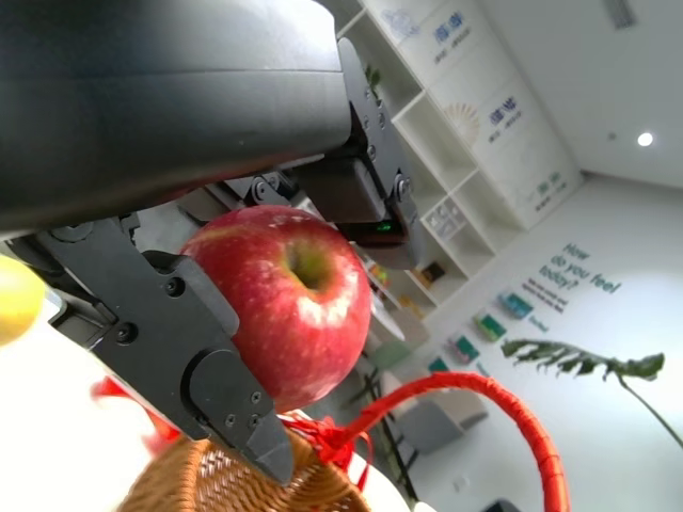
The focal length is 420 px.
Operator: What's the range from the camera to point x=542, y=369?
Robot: 287 cm
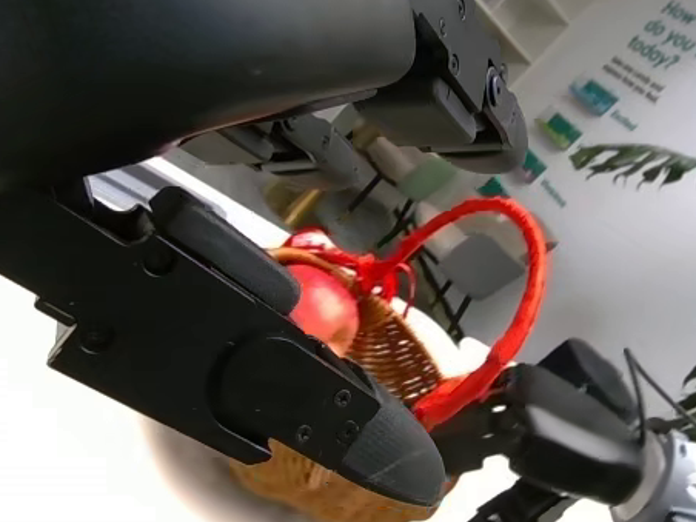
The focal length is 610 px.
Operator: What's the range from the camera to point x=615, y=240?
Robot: 295 cm
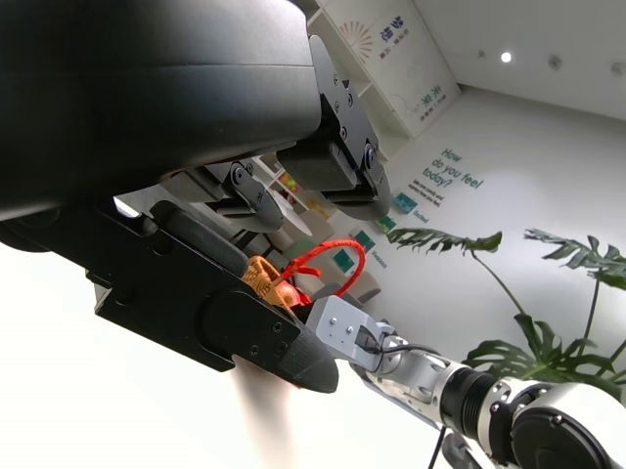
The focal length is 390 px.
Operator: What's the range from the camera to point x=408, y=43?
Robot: 370 cm
